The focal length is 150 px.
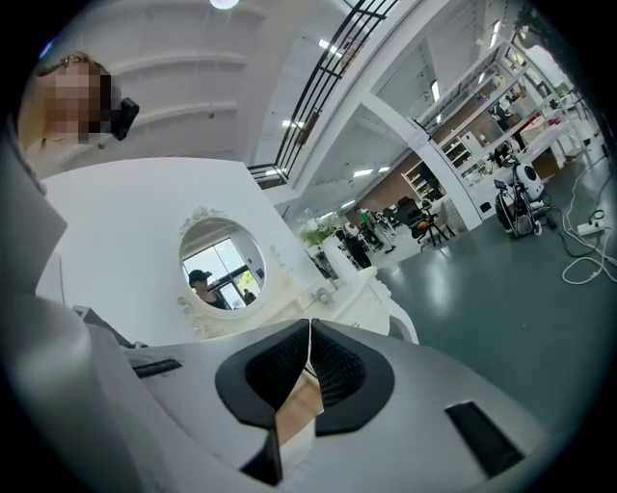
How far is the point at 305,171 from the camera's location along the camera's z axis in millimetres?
2910

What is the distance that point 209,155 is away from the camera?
3.54 m

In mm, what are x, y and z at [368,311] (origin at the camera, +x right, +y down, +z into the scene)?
(235, 263, 520)

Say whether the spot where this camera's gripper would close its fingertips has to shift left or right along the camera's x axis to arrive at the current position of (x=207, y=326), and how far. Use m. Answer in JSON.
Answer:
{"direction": "left", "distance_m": 0.487}

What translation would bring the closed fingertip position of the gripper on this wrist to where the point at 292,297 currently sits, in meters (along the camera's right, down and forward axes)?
(-0.090, 0.255, 0.720)

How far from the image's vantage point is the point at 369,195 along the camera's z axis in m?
5.77

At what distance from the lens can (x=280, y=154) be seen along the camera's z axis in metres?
3.33

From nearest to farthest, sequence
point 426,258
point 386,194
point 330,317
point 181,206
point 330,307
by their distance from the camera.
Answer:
point 330,317 → point 330,307 → point 181,206 → point 426,258 → point 386,194

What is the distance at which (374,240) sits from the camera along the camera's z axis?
4.31m

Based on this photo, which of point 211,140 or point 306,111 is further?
point 211,140

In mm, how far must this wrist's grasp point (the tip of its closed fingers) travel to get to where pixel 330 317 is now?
409

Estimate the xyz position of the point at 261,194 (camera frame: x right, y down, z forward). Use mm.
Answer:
(-376, -405, 1092)

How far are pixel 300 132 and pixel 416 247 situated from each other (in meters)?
3.75

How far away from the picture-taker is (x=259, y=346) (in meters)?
0.07

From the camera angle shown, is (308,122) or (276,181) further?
(276,181)

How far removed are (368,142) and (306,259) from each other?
354.0cm

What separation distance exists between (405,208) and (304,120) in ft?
9.75

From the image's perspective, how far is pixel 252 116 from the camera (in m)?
3.08

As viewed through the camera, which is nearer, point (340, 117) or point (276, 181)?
point (340, 117)

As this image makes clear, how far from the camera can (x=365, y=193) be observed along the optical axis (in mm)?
5809

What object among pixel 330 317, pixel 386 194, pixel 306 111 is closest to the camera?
pixel 330 317

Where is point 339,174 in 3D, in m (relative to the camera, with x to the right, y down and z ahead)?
(0.852, -1.944, 3.756)

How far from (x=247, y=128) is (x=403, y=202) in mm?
4742

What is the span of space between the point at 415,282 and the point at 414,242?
92.43 inches

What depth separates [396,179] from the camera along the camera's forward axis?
4.89 metres

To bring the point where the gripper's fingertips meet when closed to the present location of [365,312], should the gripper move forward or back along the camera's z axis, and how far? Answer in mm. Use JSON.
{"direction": "forward", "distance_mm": 403}

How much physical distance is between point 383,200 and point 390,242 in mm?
2266
